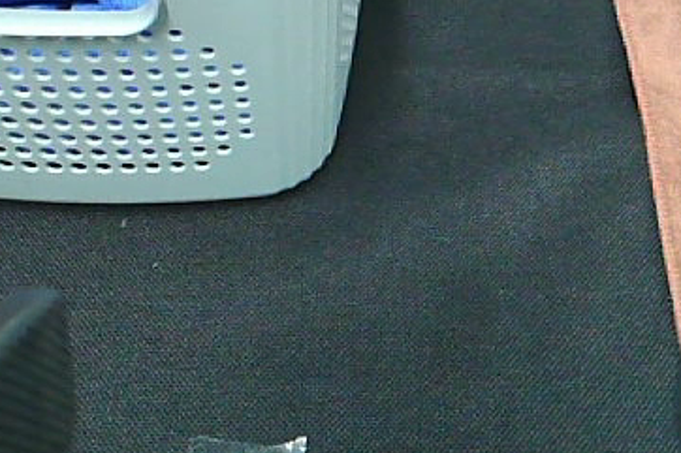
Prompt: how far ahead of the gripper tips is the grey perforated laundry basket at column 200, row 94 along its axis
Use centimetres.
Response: It's 24 centimetres.

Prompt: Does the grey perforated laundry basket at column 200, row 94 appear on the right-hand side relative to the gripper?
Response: no

